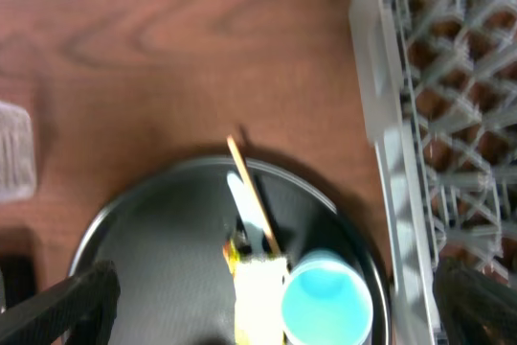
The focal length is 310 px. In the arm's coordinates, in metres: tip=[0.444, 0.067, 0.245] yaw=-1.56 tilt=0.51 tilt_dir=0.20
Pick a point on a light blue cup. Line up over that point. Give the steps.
Light blue cup: pixel (326, 305)
Spot straight below the gripper: (301, 219)
Gap right in the image ≈ 0.026 m
Gap up in the image ≈ -0.084 m
Image right, in the arm's axes = (cos(yaw), sin(yaw)) = (cos(-1.56), sin(-1.56)) = (0.011, -1.000)
Image up, in the arm's axes = (-sin(yaw), cos(yaw)) = (1.000, 0.011)
Move = gap right × image right + gap up × image up = 0.026 × (0.011, -1.000) + (-0.084) × (1.000, 0.011) = (-0.084, -0.027) m
New position = tip + move = (0.444, 0.067) + (-0.084, -0.027) = (0.360, 0.040) m
Length of the move = √((-0.084)² + (-0.027)²) = 0.088 m
Lined up to begin with (within 0.02 m)? 0.088 ≥ 0.02, so no
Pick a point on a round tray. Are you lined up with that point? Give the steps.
Round tray: pixel (158, 231)
Spot straight below the gripper: (301, 219)
Gap right in the image ≈ -0.164 m
Gap up in the image ≈ -0.016 m
Image right, in the arm's axes = (cos(yaw), sin(yaw)) = (cos(-1.56), sin(-1.56)) = (0.011, -1.000)
Image up, in the arm's axes = (-sin(yaw), cos(yaw)) = (1.000, 0.011)
Move = gap right × image right + gap up × image up = -0.164 × (0.011, -1.000) + (-0.016) × (1.000, 0.011) = (-0.018, 0.164) m
New position = tip + move = (0.444, 0.067) + (-0.018, 0.164) = (0.426, 0.231) m
Length of the move = √((-0.018)² + 0.164²) = 0.165 m
Lined up (within 0.02 m)? 0.165 ≥ 0.02, so no
